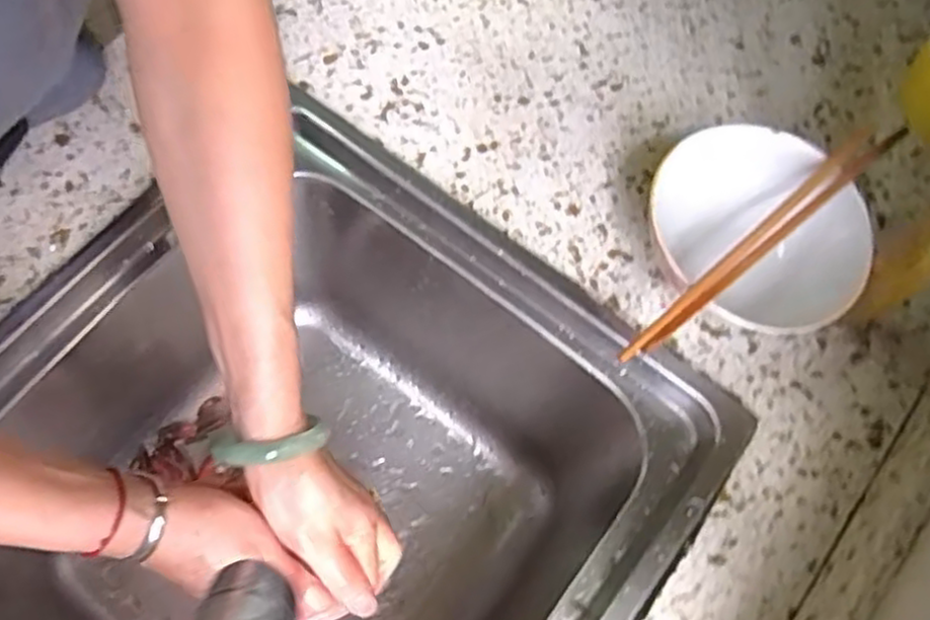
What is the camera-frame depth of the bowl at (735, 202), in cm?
47.5
